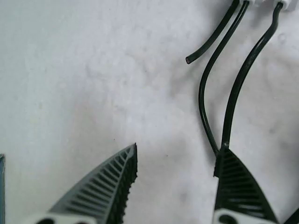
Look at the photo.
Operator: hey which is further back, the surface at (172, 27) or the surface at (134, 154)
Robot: the surface at (172, 27)
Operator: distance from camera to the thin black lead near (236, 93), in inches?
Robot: 5.1 inches
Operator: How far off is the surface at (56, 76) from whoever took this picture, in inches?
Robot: 7.6 inches
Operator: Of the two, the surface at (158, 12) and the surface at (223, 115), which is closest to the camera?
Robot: the surface at (223, 115)
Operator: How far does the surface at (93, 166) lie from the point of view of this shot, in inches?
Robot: 6.5 inches
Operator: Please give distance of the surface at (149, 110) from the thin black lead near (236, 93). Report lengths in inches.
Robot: 2.4 inches
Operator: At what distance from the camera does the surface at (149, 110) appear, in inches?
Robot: 6.3 inches
